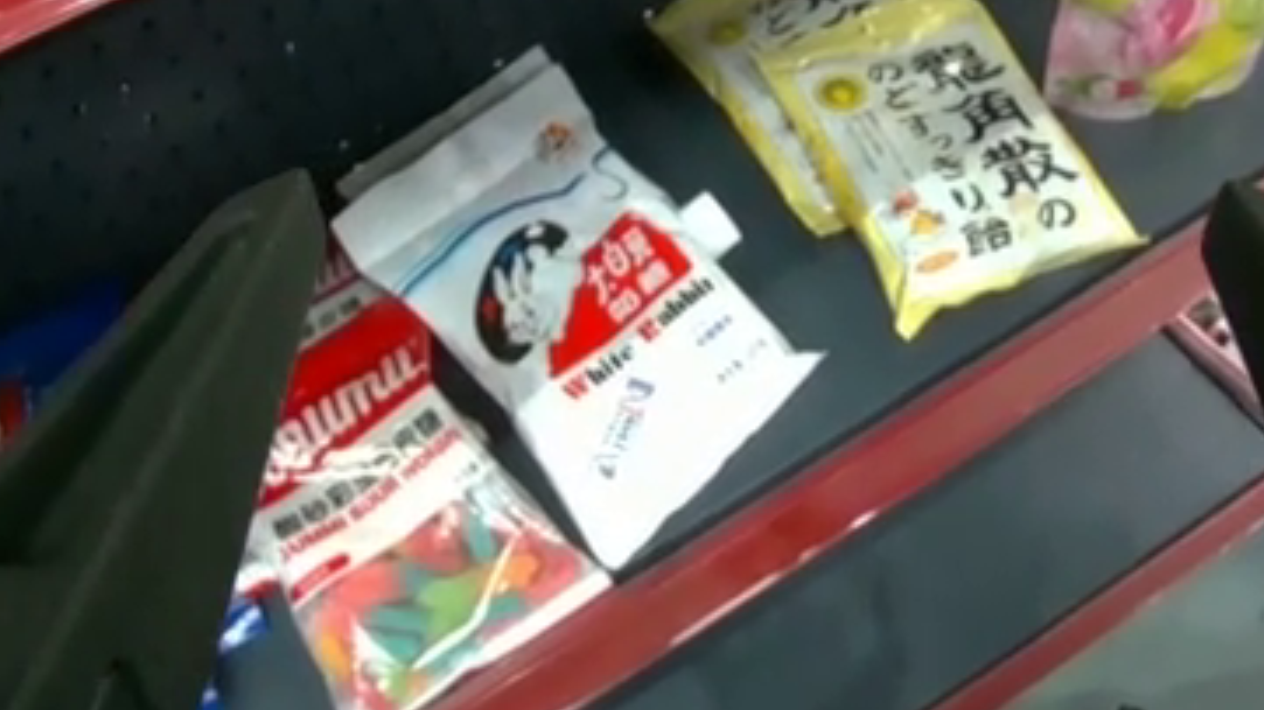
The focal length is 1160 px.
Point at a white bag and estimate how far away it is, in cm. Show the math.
Pixel: (519, 232)
Opposite edges: (447, 140), (717, 471)
Span in the image = √((717 − 447)² + (471 − 140)²) = 427 px
True span ≈ 21.0 cm
Depth = focal length × true span ÷ span in the image = 1160 × 21.0 ÷ 427 = 57.0 cm
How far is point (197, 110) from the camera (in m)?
0.57
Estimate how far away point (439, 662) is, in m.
0.49
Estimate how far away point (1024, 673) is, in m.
0.89
